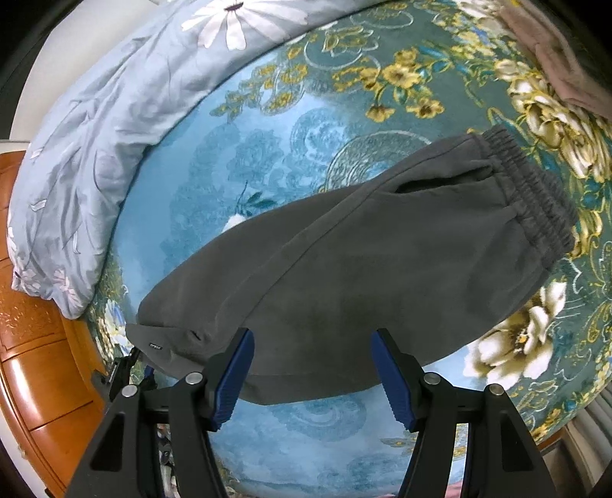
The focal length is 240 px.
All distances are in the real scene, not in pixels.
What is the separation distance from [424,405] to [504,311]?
6.52 inches

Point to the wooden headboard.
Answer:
(42, 364)

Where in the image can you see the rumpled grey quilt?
(100, 126)

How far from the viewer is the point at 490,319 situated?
16.4 cm

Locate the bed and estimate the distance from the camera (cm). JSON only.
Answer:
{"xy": [268, 161], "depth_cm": 27.0}

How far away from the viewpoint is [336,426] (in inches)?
11.19

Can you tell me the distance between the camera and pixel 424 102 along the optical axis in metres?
0.196

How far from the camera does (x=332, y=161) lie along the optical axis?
24.4cm

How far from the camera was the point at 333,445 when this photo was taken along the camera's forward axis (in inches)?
11.43

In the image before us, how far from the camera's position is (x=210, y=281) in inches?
9.60

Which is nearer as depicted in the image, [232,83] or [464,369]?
[464,369]

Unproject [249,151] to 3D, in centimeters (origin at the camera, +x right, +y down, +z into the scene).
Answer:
(-8.0, -15.5, 27.7)

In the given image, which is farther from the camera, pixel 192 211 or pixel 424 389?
pixel 192 211

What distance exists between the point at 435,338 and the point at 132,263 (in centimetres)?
54.8

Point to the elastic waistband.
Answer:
[536, 199]

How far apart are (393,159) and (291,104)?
0.150 metres

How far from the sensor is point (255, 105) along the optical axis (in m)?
0.265

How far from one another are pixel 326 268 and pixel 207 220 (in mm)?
209

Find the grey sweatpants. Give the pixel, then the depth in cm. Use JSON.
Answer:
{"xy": [367, 276], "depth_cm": 19.4}

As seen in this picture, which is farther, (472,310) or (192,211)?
(192,211)

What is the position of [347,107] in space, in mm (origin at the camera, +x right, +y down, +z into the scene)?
(43, -190, 227)

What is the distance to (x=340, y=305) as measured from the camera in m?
0.202
